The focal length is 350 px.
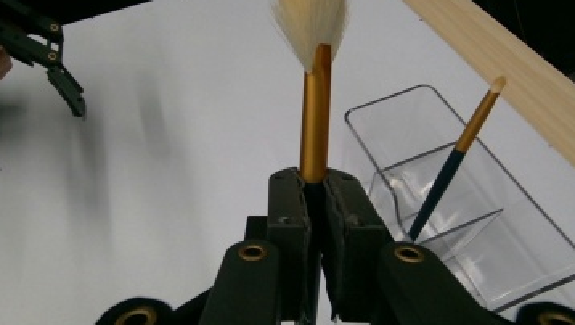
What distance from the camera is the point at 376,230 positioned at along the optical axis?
7.3 centimetres

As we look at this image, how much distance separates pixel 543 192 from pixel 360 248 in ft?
0.96

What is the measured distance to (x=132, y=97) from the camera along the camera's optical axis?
375 millimetres

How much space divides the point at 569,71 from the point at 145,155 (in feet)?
5.54

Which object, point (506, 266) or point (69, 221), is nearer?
point (506, 266)

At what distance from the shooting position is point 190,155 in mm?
328

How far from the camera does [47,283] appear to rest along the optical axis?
0.27 meters

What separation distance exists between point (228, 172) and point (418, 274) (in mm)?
262

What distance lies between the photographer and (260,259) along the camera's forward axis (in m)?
0.07

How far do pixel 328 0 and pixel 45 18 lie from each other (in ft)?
0.85

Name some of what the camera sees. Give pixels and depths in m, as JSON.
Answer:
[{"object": "brush", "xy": [315, 98], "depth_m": 0.093}]

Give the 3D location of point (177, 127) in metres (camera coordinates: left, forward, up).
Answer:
(0.111, 0.347, 0.034)

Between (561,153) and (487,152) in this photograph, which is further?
(561,153)

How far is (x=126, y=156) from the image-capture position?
0.33m

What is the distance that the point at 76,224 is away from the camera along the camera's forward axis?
0.969ft

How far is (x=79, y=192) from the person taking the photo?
0.31 m

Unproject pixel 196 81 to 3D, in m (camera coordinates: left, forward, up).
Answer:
(0.100, 0.382, 0.089)

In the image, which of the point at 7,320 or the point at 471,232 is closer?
the point at 471,232
